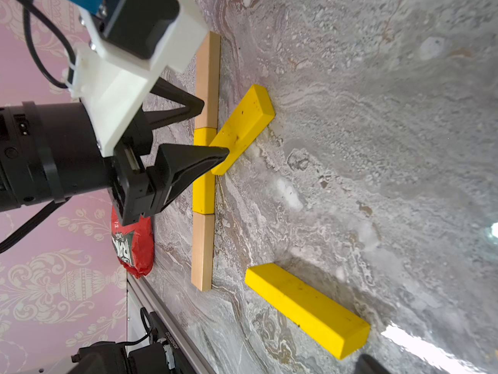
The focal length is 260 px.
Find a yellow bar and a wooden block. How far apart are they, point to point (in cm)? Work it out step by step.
Yellow bar: at (254, 114), depth ≈ 21.7 cm
Wooden block: at (323, 319), depth ≈ 16.1 cm
Difference in the image plane ≈ 14.5 cm
Depth difference = 21.7 - 16.1 = 5.6 cm
Total distance = √(difference in the image plane² + depth difference²) = √(14.5² + 5.6²) = 15.5 cm
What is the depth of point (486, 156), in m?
0.12
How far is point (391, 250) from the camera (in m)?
0.15
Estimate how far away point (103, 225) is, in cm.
63.6
